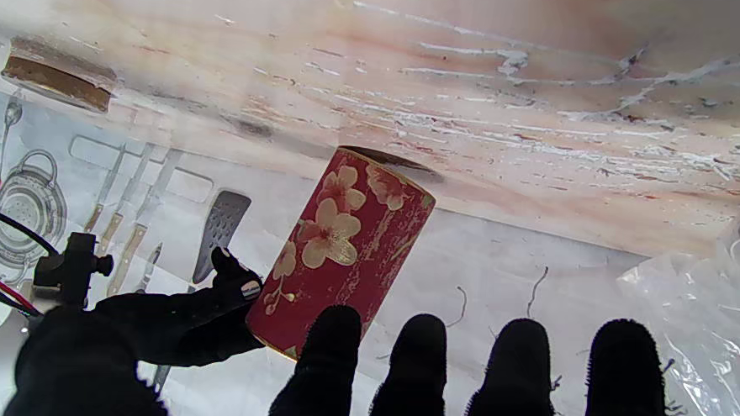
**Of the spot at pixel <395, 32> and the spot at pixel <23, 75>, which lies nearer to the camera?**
the spot at pixel <395, 32>

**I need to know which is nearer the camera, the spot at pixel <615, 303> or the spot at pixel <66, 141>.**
the spot at pixel <615, 303>

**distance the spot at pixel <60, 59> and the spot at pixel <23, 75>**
0.052 metres

